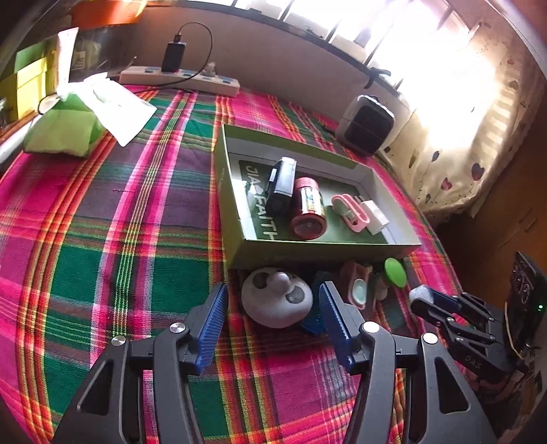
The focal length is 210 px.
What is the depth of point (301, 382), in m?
0.11
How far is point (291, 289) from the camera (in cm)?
12.5
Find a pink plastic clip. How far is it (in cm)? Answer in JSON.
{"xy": [344, 204], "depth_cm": 23.0}
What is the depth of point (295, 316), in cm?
12.0
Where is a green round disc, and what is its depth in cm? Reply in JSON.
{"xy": [396, 273], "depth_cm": 17.3}
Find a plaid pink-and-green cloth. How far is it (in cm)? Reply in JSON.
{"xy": [111, 241], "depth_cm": 11.4}
